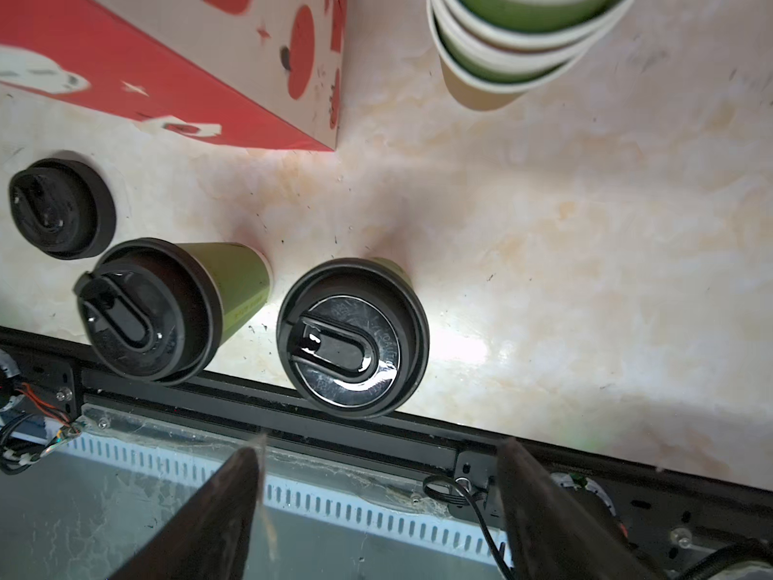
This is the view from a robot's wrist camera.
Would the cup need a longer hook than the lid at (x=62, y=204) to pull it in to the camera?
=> No
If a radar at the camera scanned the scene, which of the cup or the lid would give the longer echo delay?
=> The lid
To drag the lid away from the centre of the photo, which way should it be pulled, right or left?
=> Left
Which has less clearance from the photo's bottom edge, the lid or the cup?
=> The cup
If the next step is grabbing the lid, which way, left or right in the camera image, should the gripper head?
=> Left
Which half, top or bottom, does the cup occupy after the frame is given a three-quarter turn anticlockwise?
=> Top
